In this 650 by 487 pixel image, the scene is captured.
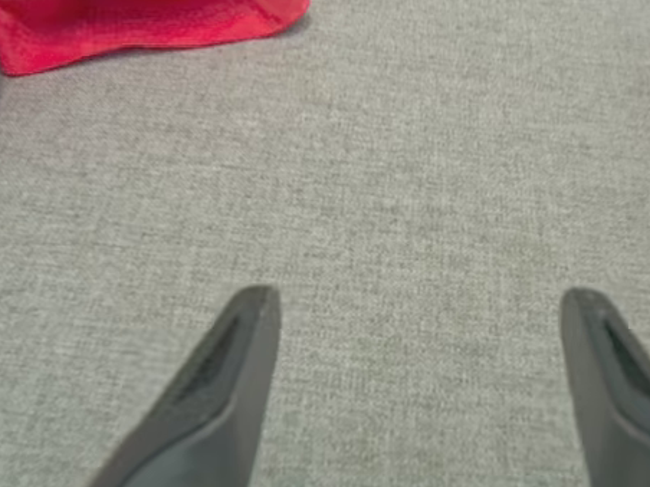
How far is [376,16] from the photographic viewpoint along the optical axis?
231 mm

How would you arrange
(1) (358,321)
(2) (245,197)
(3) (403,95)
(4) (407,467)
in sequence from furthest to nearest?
(3) (403,95), (2) (245,197), (1) (358,321), (4) (407,467)

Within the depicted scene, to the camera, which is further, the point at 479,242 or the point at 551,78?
the point at 551,78

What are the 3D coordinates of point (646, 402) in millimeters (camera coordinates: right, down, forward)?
(37, 18, 76)

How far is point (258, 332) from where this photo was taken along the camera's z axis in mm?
97

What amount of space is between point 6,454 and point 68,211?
0.060m

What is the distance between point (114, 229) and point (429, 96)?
9.5 cm

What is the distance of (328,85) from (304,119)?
1.7cm

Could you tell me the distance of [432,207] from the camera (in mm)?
176

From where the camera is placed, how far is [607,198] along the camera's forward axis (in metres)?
0.178

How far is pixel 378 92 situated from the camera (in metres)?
0.204

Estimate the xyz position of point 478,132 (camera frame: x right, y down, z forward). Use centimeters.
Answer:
(4.3, -3.1, 19.4)

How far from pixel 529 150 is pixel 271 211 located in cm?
7.3

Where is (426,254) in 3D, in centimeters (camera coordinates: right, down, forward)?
(2.5, 0.3, 16.7)

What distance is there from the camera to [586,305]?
9.4cm

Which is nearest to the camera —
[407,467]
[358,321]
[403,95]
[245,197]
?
[407,467]

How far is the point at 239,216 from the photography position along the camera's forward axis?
0.174 metres

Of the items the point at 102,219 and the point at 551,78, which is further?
the point at 551,78

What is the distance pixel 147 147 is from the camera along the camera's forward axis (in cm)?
18.9

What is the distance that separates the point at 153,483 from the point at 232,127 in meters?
0.132

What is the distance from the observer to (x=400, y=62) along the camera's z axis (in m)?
0.214

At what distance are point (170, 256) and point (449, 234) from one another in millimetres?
66
